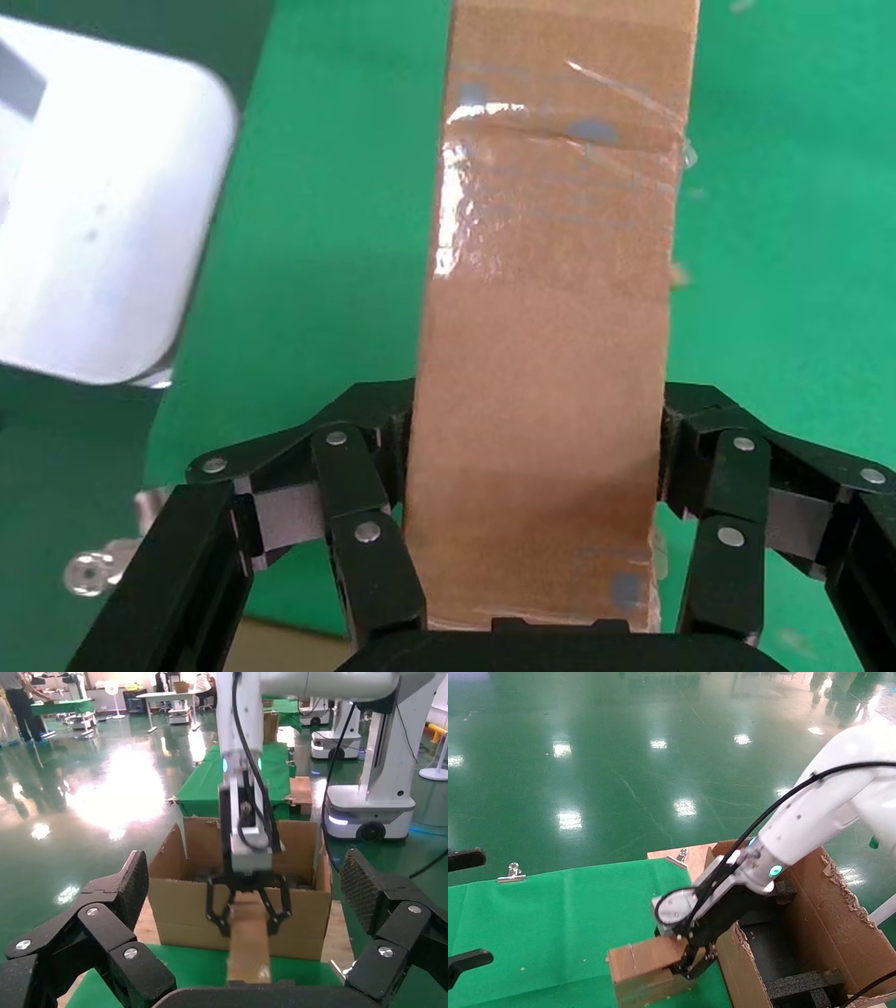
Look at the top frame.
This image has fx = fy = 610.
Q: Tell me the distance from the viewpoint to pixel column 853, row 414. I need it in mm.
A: Around 420 mm.
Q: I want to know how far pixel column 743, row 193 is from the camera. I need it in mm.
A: Around 456 mm.
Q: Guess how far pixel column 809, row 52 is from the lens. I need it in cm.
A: Around 46.5 cm.
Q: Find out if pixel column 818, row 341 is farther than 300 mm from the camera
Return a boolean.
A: True
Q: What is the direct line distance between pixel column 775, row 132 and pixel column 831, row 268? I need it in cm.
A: Around 11.5 cm.
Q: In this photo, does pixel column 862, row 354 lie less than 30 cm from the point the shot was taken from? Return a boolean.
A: False
